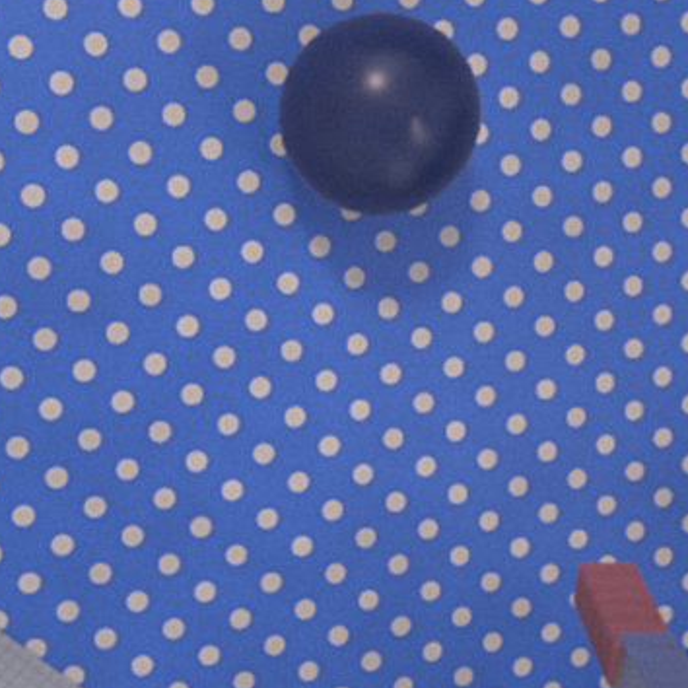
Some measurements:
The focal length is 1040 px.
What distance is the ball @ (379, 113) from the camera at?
around 12.1 inches
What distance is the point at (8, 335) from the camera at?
around 13.9 inches
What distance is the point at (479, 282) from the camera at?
around 15.7 inches
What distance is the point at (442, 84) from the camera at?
around 12.3 inches
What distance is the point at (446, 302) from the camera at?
around 15.6 inches
